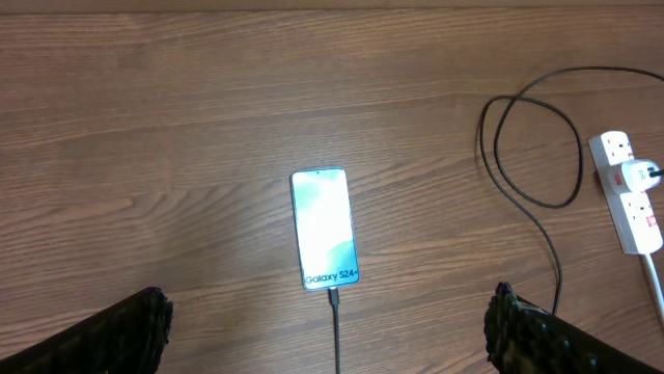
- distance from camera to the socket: 548 mm.
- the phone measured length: 156 mm.
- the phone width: 74 mm.
